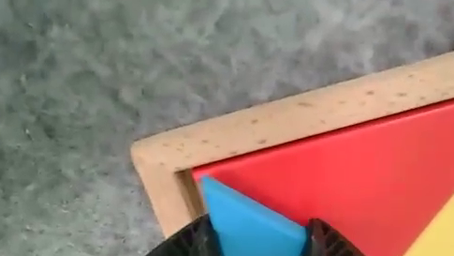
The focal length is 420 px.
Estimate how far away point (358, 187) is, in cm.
12.0
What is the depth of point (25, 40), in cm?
10.7
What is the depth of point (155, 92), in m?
0.114
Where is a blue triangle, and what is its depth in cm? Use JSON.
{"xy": [262, 243], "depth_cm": 11.4}
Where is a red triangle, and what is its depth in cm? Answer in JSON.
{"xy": [377, 177], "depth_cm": 11.9}
